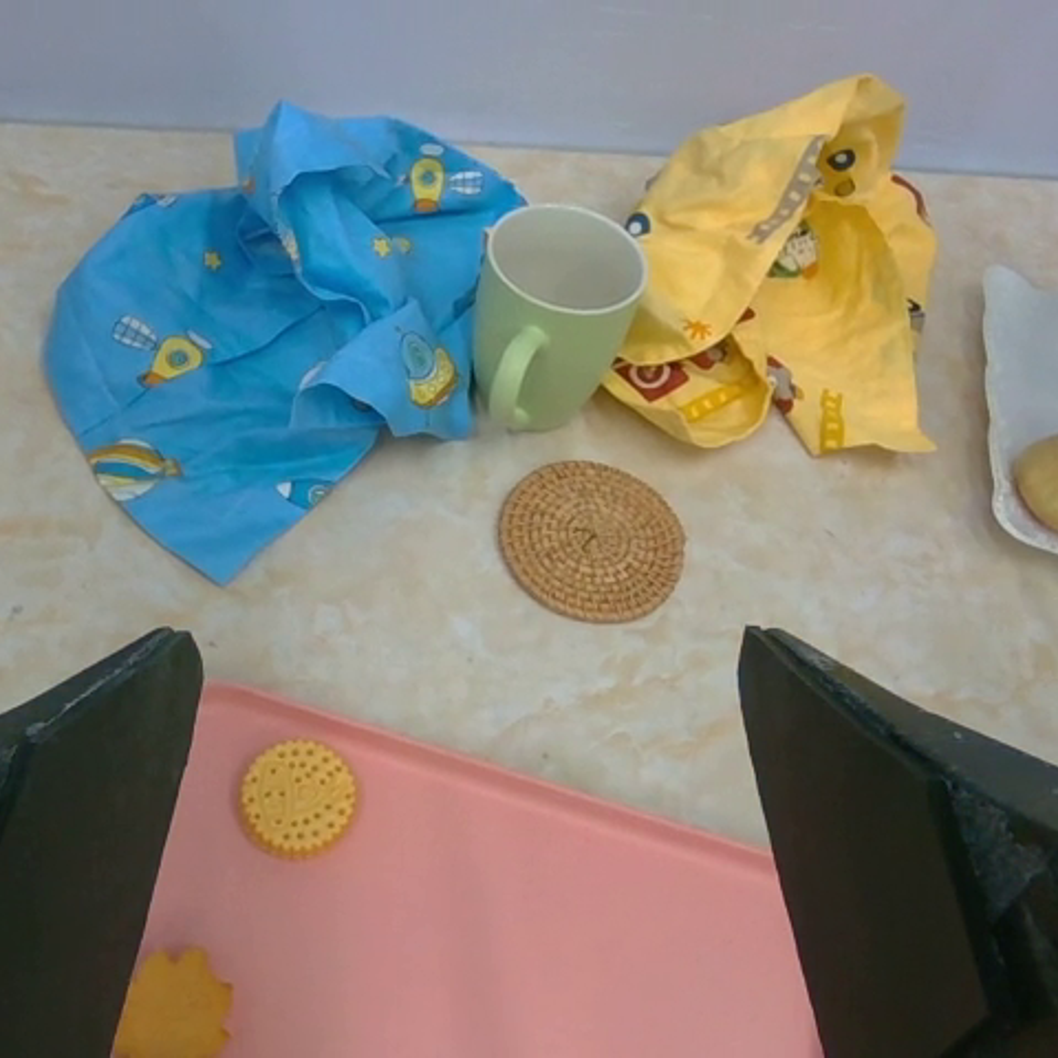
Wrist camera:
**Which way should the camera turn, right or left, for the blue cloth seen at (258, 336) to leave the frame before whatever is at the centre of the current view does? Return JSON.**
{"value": "right"}

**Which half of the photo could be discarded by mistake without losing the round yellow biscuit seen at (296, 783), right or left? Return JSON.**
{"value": "right"}

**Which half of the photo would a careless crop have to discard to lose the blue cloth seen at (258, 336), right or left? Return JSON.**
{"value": "left"}

